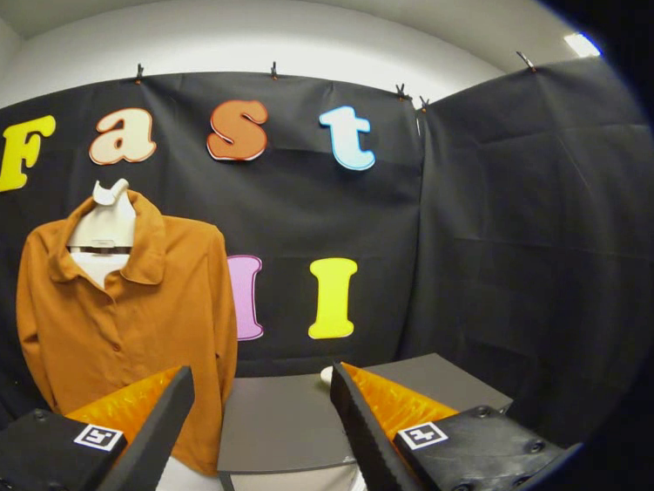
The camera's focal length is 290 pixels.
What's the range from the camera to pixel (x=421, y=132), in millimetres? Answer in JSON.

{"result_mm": 1046}

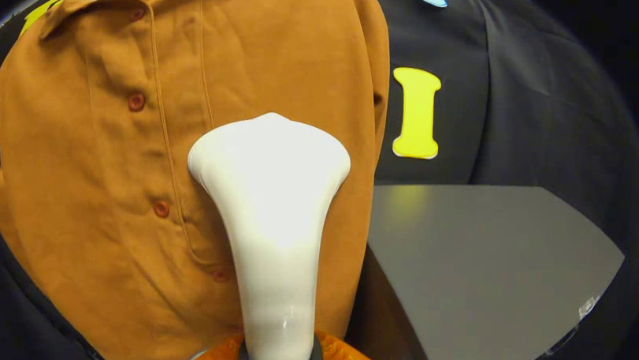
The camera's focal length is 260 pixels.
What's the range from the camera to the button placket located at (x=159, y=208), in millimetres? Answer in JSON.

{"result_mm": 167}

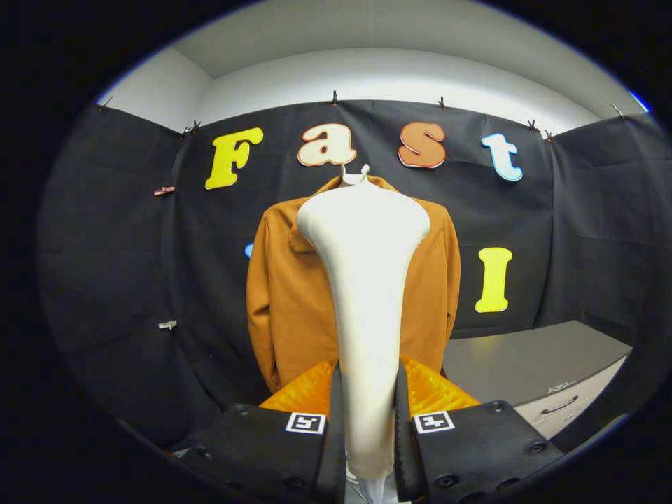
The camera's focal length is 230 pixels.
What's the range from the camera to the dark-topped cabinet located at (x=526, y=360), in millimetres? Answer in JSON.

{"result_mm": 302}

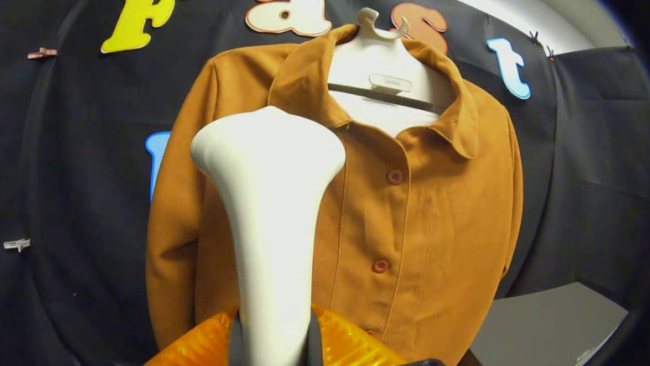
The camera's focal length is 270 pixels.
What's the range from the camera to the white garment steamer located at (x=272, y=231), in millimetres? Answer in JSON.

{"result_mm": 111}

